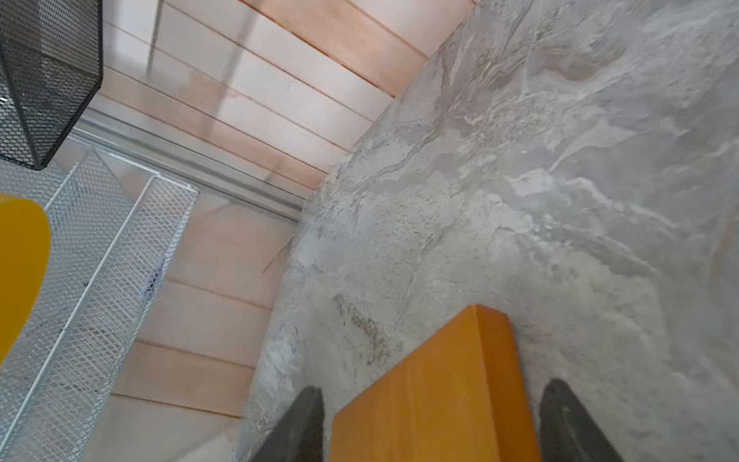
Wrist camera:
- Find the distance between the surface at (152, 48) and the surface at (486, 221). [m]
- Approximately 0.447 m.
- depth from camera for the surface at (486, 221)
[m]
- Approximately 0.200 m.
- Compared with the surface at (707, 445), is the surface at (389, 385) closer to the camera? (Y/N)
- N.
- For the surface at (152, 48) and the surface at (393, 392), how much farther from the camera is the first in m?
- Approximately 0.284 m.
- What is the Euclidean distance between the surface at (389, 385) and the surface at (393, 392) in m?
- Approximately 0.006 m.
- how far the surface at (207, 20) from the surface at (707, 445)
[m]
- Approximately 0.481 m.
- Which is the more faraway one, the surface at (207, 20) or the surface at (202, 397)?
- The surface at (202, 397).
